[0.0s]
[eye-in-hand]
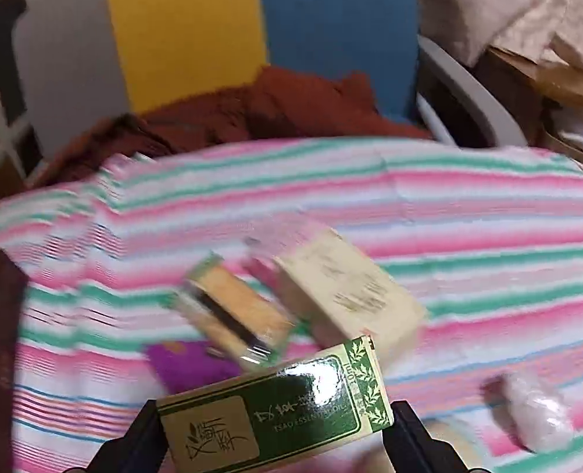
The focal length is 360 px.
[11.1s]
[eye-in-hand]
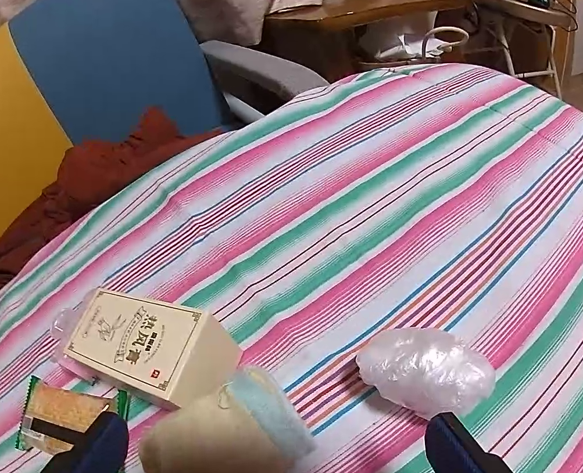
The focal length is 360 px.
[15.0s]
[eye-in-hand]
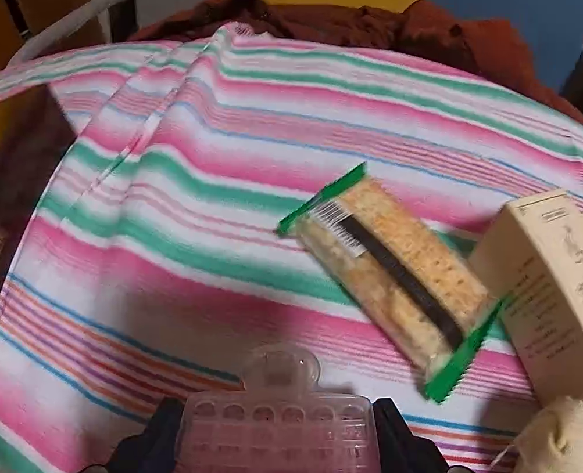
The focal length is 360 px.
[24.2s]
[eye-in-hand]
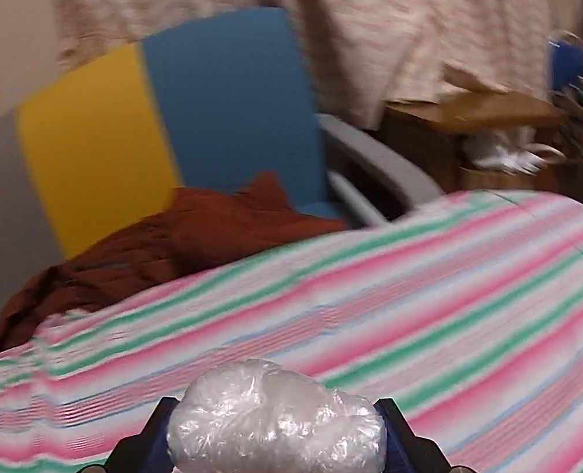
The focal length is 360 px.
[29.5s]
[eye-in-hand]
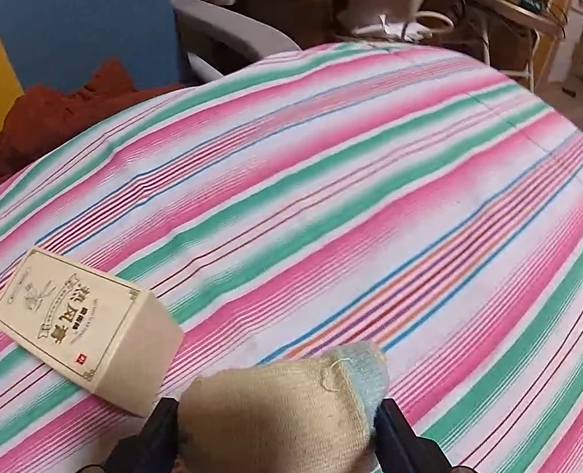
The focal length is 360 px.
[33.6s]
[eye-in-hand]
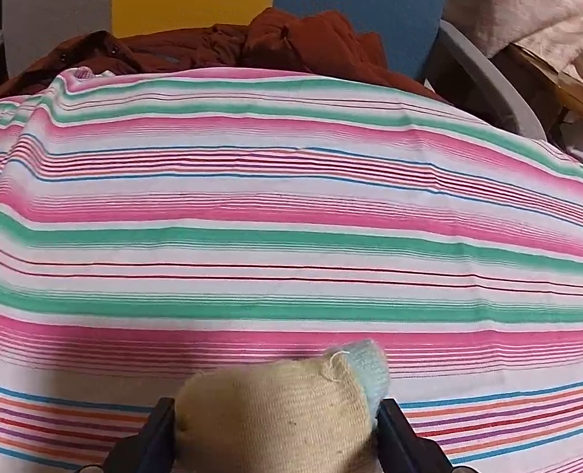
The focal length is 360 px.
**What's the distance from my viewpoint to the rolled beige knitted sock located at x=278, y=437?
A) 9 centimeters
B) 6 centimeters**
A

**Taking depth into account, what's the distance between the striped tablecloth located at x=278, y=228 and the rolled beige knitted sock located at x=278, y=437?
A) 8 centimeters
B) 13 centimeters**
B

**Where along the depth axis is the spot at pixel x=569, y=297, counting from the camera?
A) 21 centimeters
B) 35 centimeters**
A

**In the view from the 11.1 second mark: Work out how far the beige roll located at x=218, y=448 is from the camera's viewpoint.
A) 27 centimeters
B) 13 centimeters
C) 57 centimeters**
B

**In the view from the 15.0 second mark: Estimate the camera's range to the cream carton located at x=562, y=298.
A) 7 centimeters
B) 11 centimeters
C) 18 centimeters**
B

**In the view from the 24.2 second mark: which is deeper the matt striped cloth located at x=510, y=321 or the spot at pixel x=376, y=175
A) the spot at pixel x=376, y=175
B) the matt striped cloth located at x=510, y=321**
A

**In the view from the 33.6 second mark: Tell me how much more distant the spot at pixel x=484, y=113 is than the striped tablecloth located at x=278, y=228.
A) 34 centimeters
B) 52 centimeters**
A

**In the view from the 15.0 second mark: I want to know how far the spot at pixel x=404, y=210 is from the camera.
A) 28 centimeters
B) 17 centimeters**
B

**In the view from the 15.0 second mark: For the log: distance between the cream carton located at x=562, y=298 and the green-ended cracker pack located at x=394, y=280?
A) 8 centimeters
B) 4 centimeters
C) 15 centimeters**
A

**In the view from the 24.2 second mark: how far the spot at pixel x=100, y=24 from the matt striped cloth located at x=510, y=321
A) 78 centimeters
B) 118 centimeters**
B

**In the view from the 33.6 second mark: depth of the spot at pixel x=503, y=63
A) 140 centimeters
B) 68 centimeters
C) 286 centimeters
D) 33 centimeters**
B

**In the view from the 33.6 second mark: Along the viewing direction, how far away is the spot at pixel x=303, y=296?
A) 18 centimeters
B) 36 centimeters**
A

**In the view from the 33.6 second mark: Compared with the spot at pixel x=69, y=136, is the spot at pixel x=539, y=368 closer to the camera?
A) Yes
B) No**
A

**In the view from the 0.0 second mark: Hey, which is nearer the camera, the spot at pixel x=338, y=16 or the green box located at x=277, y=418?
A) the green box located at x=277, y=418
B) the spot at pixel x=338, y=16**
A

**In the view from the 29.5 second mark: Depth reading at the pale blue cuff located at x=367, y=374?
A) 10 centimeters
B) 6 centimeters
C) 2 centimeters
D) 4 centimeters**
A

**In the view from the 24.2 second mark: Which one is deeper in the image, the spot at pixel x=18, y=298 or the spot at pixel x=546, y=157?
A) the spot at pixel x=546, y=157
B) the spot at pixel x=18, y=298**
A

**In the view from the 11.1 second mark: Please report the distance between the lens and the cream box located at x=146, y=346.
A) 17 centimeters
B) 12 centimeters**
A

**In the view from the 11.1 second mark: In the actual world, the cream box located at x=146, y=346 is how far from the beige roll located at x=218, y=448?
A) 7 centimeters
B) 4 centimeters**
A

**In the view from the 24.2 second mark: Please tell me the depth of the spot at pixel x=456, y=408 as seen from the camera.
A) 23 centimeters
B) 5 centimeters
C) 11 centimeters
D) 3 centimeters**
A

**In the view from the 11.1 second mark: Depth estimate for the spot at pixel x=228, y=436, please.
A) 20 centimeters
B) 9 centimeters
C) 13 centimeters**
C

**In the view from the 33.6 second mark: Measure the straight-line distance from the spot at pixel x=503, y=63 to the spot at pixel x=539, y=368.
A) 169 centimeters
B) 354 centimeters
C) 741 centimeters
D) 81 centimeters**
D

